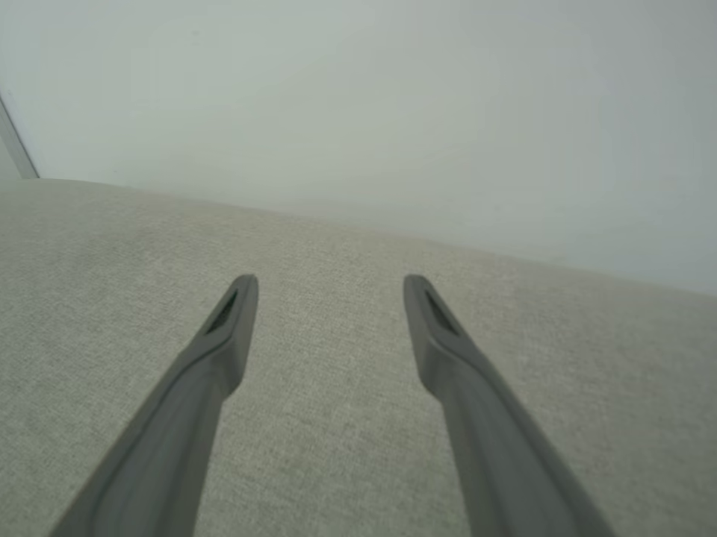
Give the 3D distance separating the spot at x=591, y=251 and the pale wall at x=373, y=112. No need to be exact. It comes to 31 centimeters.
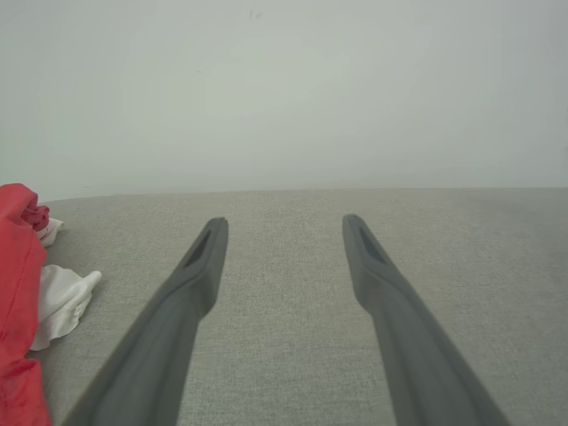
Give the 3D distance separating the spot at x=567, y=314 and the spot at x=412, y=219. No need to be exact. It comes to 18 centimeters.
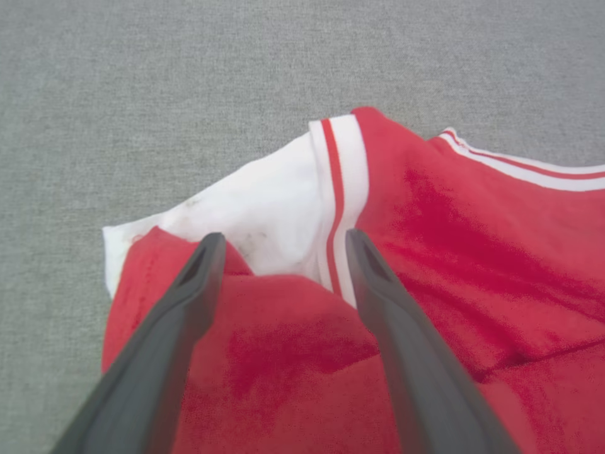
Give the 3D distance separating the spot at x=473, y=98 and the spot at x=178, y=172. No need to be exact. It comes to 17 centimeters.
